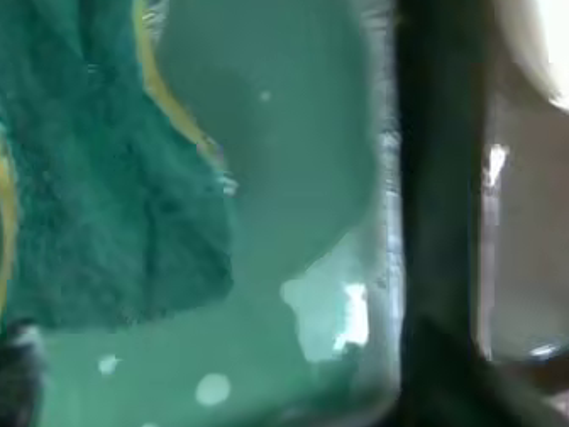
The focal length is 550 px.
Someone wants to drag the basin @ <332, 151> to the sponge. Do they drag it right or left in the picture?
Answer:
Left
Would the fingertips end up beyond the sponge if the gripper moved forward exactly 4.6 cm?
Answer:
No
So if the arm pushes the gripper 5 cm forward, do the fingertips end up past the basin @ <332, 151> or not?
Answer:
No
